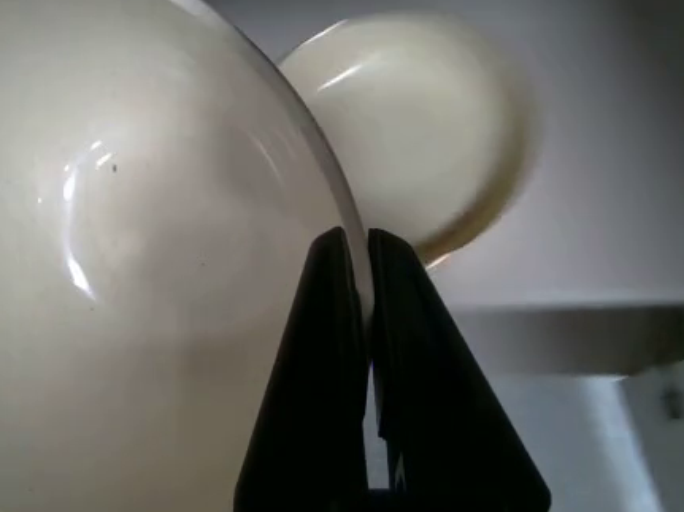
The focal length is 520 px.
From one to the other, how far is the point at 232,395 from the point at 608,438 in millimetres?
517

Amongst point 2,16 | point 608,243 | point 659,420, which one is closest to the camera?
point 2,16

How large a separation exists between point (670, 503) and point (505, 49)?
345mm

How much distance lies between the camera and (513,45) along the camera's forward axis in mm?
266

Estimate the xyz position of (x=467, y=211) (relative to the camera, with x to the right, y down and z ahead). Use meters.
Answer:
(0.059, -0.021, 0.246)

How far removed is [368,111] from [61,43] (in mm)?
165

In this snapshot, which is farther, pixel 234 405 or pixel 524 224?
pixel 524 224

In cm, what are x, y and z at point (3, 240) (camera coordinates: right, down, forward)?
(-10.7, -0.5, 16.0)

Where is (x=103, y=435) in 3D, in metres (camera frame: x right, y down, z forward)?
(-0.075, 0.056, 0.159)

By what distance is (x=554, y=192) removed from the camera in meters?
0.239

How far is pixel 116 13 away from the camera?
12.5cm

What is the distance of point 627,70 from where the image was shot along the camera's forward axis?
24.8cm

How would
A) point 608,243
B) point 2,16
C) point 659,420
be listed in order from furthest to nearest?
point 659,420
point 608,243
point 2,16

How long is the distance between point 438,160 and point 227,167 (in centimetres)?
13.2

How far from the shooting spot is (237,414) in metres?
0.155

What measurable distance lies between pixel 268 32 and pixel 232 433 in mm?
239

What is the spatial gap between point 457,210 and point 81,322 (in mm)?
167

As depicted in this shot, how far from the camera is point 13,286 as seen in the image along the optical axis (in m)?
0.162

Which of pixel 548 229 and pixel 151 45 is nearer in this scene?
pixel 151 45

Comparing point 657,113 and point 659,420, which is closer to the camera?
point 657,113

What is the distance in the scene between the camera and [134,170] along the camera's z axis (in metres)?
0.163

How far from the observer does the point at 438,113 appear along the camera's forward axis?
0.264 meters

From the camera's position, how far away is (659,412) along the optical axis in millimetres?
371
